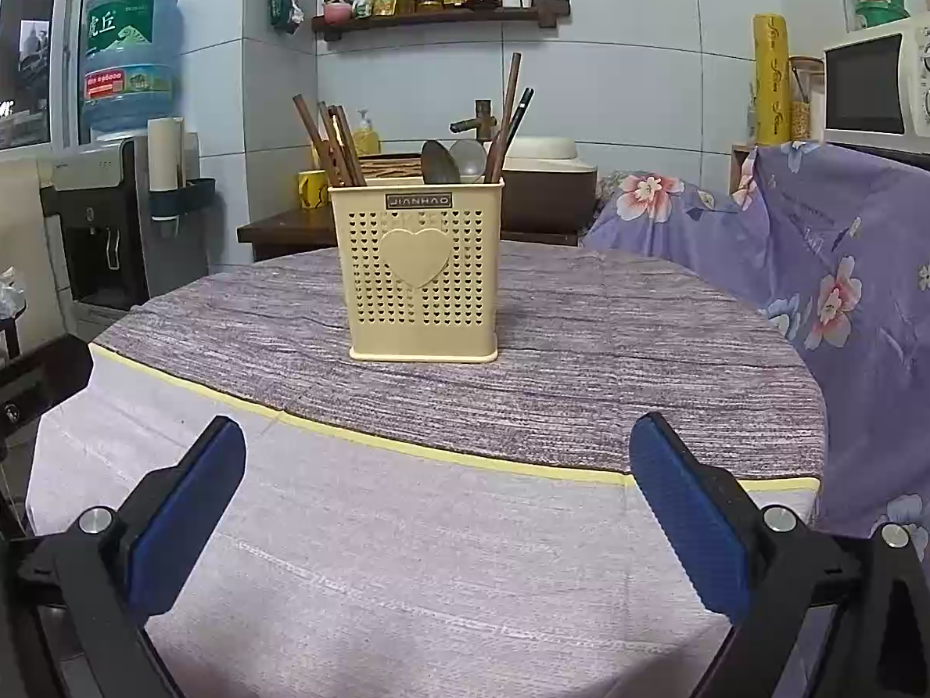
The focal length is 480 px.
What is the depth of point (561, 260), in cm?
71.0
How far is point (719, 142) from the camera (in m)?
1.19
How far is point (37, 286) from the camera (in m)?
0.94
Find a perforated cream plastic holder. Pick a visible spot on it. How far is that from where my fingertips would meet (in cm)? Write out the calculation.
Where the fingertips would meet: pixel (440, 414), depth ≈ 12.9 cm
Perforated cream plastic holder: pixel (420, 251), depth ≈ 38.7 cm
Ahead = object depth - fingertip depth = 38.7 - 12.9 = 25.8 cm
Right of the fingertips ≈ -1.4 cm
Down from the fingertips ≈ -6.0 cm
Distance = sqrt(ahead^2 + right^2 + down^2) = sqrt(25.8^2 + (-1.4)^2 + (-6.0)^2) = 26.5 cm
